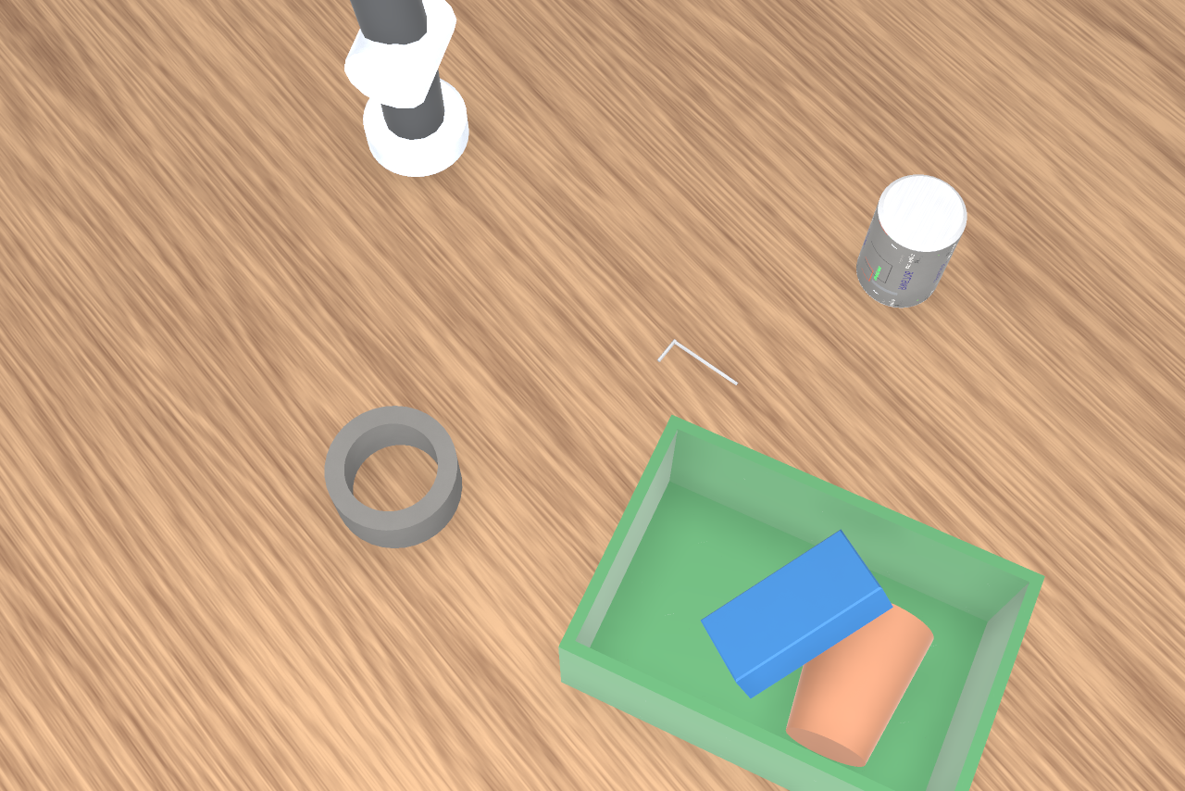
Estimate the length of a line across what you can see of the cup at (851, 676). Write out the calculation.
Actual span ≈ 6.8 cm
Edge pixels: (816, 657), (898, 702)
Span in pixels = √((898 − 816)² + (702 − 657)²) = 94 px
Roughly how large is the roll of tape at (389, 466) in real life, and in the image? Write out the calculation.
Actual span ≈ 11.6 cm
Edge pixels: (363, 413), (426, 539)
Span in pixels = √((426 − 363)² + (539 − 413)²) = 141 px
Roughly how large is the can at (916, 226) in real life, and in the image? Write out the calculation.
Actual span ≈ 12.3 cm
Edge pixels: (883, 304), (937, 178)
Span in pixels = √((937 − 883)² + (304 − 178)²) = 137 px
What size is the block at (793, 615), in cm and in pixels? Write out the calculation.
Actual span ≈ 12.5 cm
Edge pixels: (724, 660), (867, 568)
Span in pixels = √((867 − 724)² + (660 − 568)²) = 170 px
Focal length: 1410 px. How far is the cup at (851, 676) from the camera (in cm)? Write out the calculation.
Distance = focal length × actual span / span in pixels = 1410 × 6.8 / 94 = 102.0 cm
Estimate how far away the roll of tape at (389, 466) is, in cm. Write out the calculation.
Distance = focal length × actual span / span in pixels = 1410 × 11.6 / 141 = 116.0 cm
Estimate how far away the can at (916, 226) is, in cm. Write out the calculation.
Distance = focal length × actual span / span in pixels = 1410 × 12.3 / 137 = 126.6 cm
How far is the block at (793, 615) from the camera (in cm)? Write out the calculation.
Distance = focal length × actual span / span in pixels = 1410 × 12.5 / 170 = 103.7 cm
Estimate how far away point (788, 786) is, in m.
1.08
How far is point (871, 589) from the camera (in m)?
1.02
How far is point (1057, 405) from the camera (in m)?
1.22
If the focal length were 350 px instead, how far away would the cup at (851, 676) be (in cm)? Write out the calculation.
Distance = focal length × actual span / span in pixels = 350 × 6.8 / 94 = 25.3 cm
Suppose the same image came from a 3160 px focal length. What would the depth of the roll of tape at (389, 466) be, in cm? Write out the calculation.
Distance = focal length × actual span / span in pixels = 3160 × 11.6 / 141 = 260.0 cm
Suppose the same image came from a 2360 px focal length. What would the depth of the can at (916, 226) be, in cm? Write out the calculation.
Distance = focal length × actual span / span in pixels = 2360 × 12.3 / 137 = 211.9 cm
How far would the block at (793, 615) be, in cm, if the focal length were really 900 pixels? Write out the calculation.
Distance = focal length × actual span / span in pixels = 900 × 12.5 / 170 = 66.2 cm
